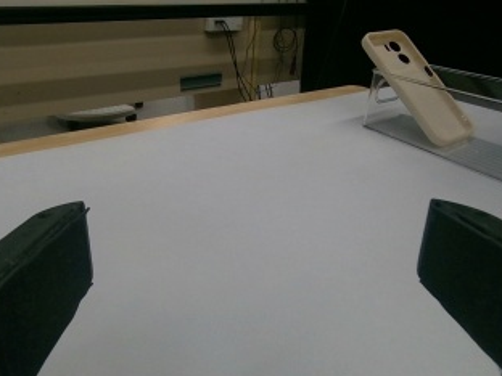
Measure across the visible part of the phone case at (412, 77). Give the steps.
True size ≈ 17.0 cm
Edge pixels: (379, 32), (457, 140)
Size in the image = sqrt((457 - 379)^2 + (140 - 32)^2) = 133 px
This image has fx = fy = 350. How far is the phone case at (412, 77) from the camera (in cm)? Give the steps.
Depth = focal length * true size / size in the image = 350 * 17.0 / 133 = 44.7 cm
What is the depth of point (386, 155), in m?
0.389
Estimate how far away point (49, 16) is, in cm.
92.1
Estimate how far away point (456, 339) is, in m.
0.186
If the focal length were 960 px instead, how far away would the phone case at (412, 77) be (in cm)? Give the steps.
Depth = focal length * true size / size in the image = 960 * 17.0 / 133 = 122.7 cm
